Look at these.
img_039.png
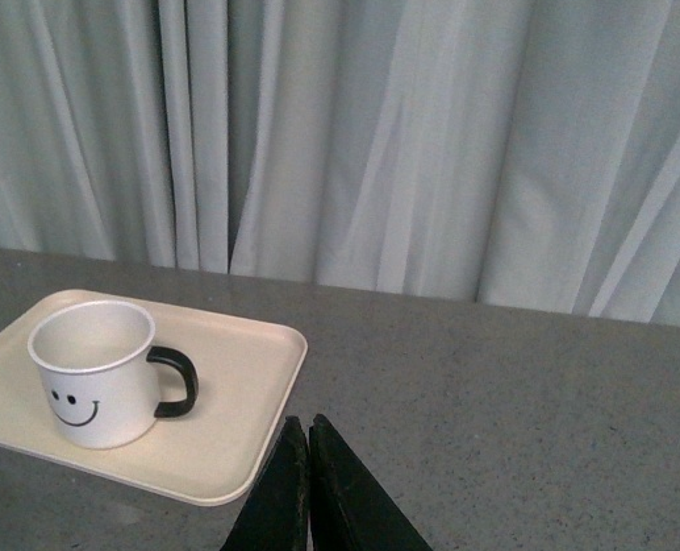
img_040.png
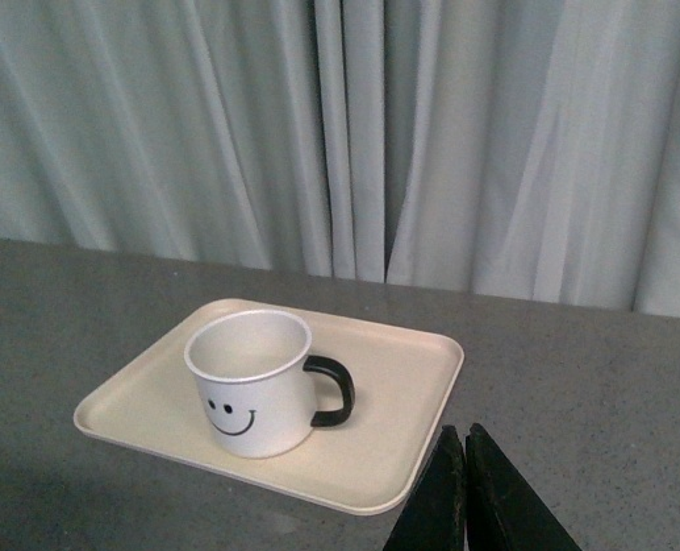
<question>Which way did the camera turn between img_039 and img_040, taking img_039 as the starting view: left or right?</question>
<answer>left</answer>
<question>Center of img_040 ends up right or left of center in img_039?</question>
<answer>left</answer>
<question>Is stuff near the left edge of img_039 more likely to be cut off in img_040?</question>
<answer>no</answer>
